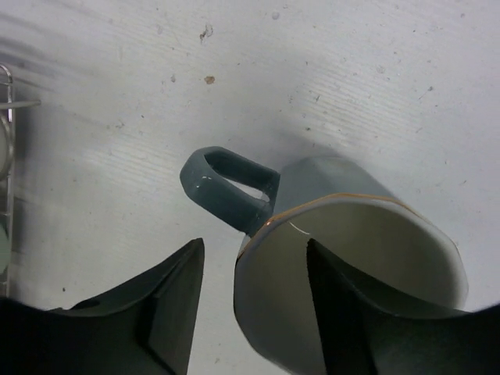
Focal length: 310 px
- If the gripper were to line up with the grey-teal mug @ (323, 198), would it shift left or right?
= right
